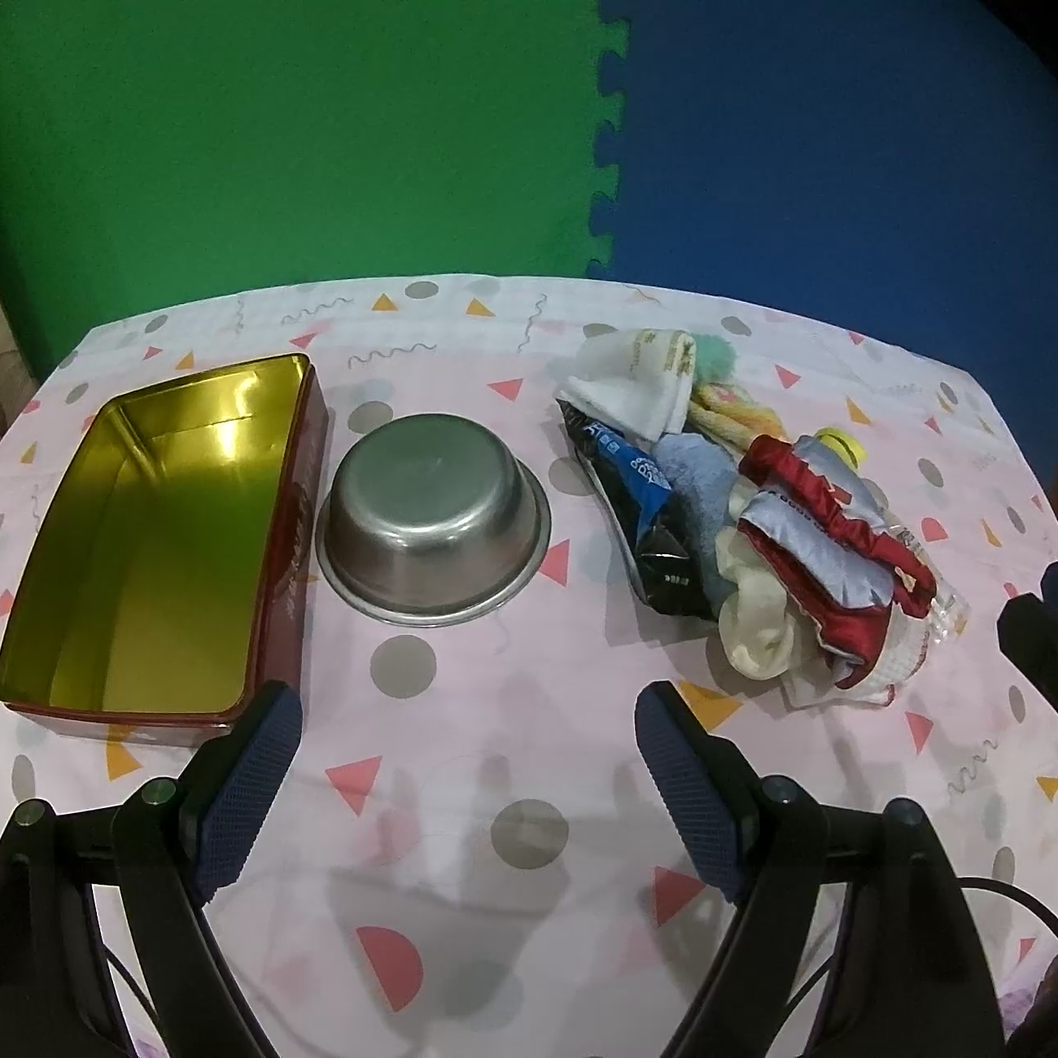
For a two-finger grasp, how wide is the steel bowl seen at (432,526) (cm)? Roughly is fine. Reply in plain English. The real width of the steel bowl seen at (432,526) is roughly 11cm.
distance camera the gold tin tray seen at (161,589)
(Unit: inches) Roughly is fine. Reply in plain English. The gold tin tray seen at (161,589) has a depth from the camera of 10in.
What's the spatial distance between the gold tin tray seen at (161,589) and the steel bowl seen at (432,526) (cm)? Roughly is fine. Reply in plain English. Taking depth into account, the gold tin tray seen at (161,589) and the steel bowl seen at (432,526) are 17cm apart.
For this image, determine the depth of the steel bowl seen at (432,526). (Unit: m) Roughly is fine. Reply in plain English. In this image, the depth of the steel bowl seen at (432,526) is roughly 0.23m.
